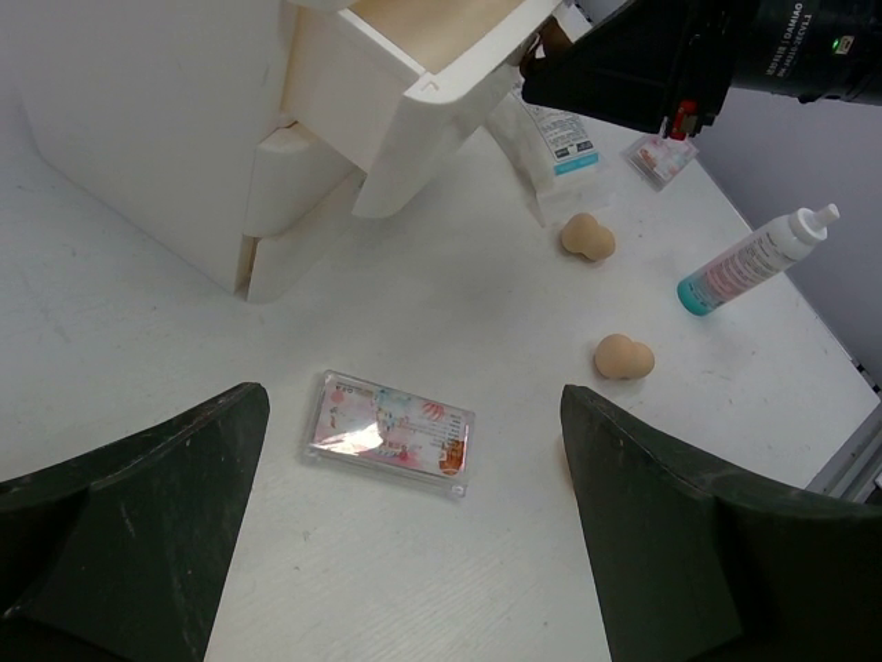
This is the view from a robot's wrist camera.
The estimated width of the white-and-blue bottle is 4.3 cm.
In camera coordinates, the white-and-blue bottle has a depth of 49.6 cm.
